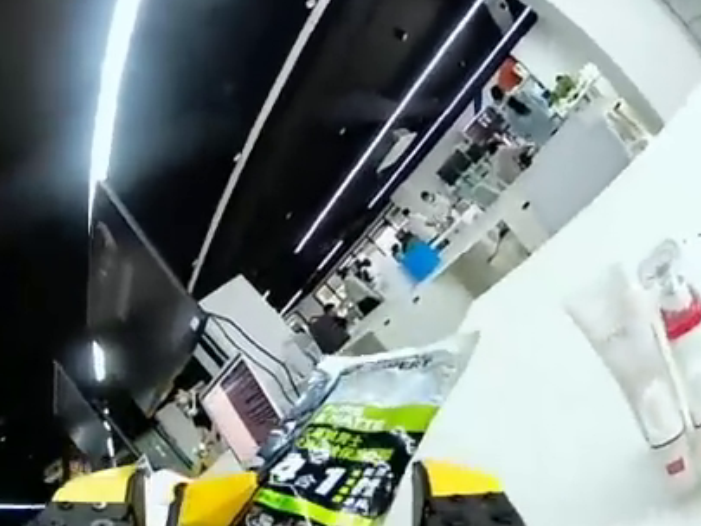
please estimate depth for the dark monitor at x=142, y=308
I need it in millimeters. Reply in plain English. The dark monitor at x=142, y=308 has a depth from the camera of 612 mm.
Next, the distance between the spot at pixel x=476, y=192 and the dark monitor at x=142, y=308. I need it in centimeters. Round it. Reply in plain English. Between the spot at pixel x=476, y=192 and the dark monitor at x=142, y=308, the distance is 354 cm.
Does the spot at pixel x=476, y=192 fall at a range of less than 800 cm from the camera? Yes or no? yes
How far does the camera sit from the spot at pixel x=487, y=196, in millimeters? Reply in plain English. From the viewpoint of this photo, the spot at pixel x=487, y=196 is 3492 mm away.
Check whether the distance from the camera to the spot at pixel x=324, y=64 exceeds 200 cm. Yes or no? yes
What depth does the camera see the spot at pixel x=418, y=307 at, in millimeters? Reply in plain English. In this image, the depth of the spot at pixel x=418, y=307 is roughly 2883 mm.
